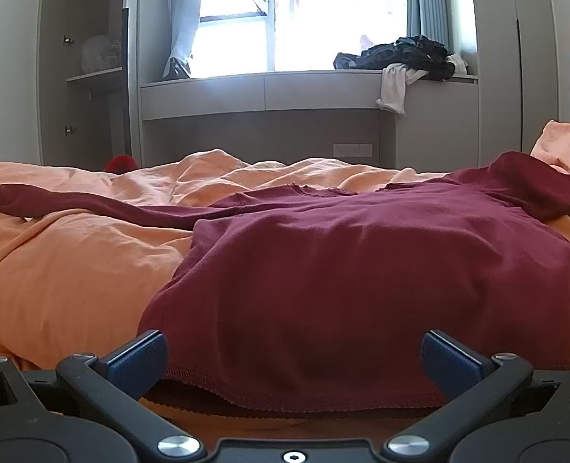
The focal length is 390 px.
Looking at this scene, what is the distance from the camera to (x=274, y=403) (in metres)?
0.23

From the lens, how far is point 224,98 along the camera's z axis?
6.454 ft

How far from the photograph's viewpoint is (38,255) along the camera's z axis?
32.3cm

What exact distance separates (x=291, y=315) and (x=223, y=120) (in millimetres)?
2356

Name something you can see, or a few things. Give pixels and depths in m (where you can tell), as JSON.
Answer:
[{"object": "open wardrobe", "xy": [96, 50], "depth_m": 2.042}, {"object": "window bench", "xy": [311, 87]}, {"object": "orange duvet", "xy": [28, 276], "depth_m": 0.309}]

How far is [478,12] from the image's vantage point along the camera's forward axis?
170.6cm

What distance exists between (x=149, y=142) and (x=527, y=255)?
6.934 ft

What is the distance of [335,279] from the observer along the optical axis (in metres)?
0.28

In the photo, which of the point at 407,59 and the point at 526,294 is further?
the point at 407,59

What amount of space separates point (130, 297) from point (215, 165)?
0.67m

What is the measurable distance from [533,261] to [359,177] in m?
0.50

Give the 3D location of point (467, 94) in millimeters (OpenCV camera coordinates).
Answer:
(957, -732, 1831)

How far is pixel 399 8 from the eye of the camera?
2.40 metres

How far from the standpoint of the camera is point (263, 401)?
0.763 ft

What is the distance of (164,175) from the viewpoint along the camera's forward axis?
0.95 meters

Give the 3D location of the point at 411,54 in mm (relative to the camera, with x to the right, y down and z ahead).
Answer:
(643, -919, 1811)

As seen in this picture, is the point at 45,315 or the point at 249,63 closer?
the point at 45,315

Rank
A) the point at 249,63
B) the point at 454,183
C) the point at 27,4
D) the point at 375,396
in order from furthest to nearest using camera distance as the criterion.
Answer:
the point at 249,63
the point at 27,4
the point at 454,183
the point at 375,396
